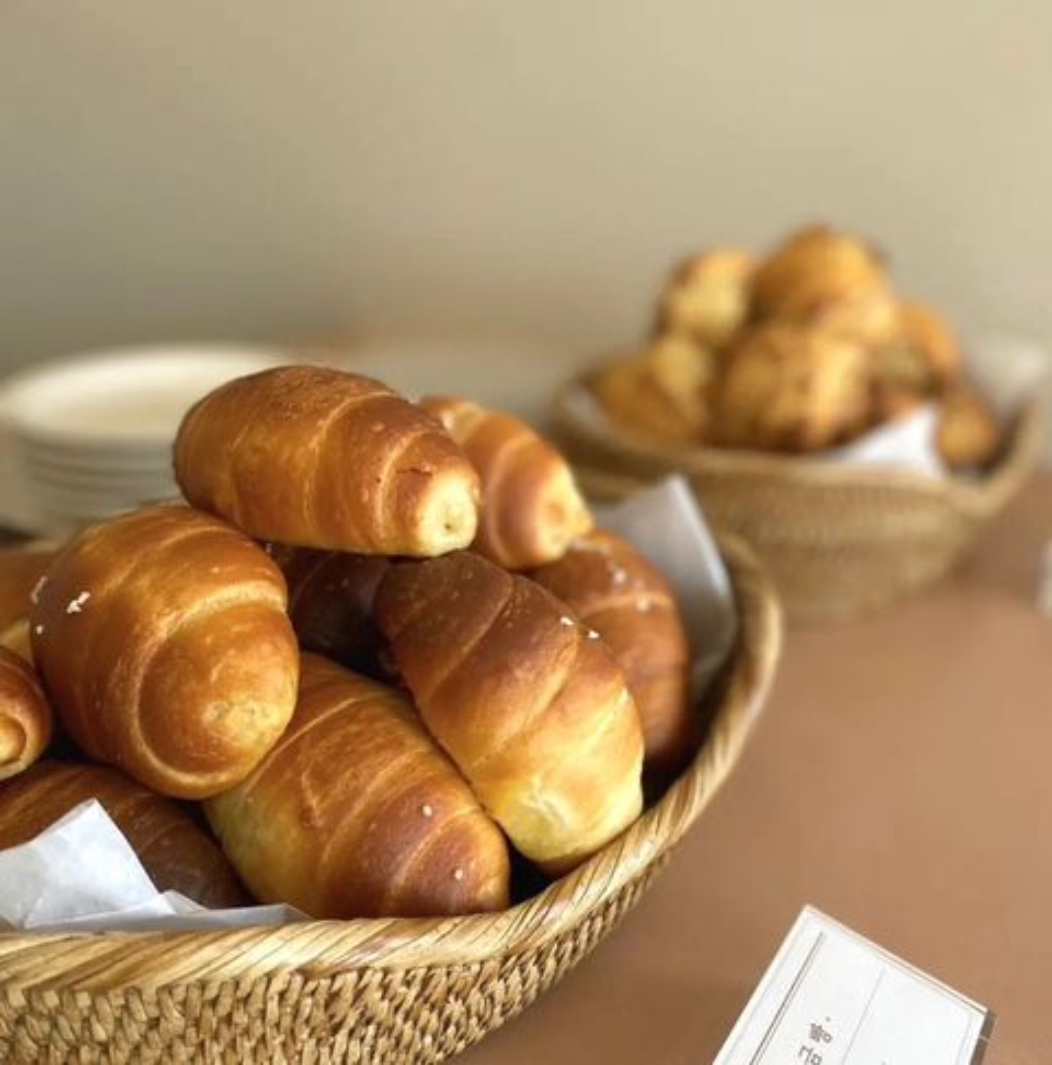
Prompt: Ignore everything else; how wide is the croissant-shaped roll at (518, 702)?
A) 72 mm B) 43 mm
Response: A) 72 mm

